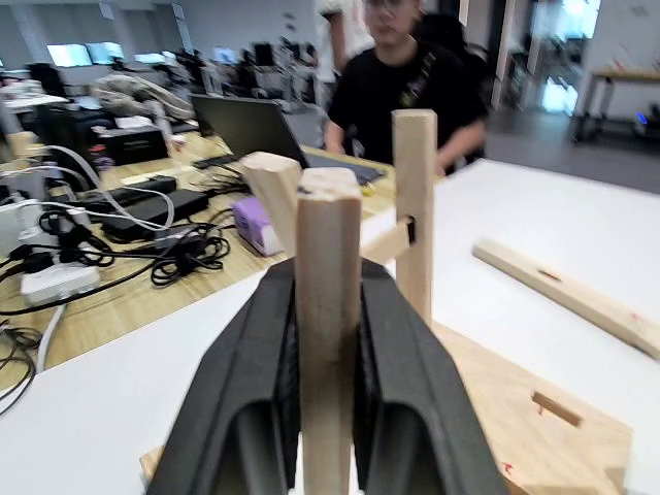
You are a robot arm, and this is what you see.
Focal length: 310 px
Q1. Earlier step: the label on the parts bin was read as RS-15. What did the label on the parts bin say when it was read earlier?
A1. The label on the parts bin was read as RS-15.

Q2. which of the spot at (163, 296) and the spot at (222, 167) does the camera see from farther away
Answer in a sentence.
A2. Of the spot at (163, 296) and the spot at (222, 167), the one sitting further away is the spot at (222, 167).

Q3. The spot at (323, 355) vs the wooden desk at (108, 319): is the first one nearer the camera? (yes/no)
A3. yes

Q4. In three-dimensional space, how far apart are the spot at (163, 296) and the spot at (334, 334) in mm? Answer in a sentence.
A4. From the spot at (163, 296) to the spot at (334, 334) it is 480 mm.

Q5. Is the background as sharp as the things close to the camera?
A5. No, the background is blurrier than the things close to the camera.

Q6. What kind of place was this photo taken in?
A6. An indoor office or workshop

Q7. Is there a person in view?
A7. Yes, one in a black shirt.

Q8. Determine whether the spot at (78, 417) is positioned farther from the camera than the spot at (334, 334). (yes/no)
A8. yes

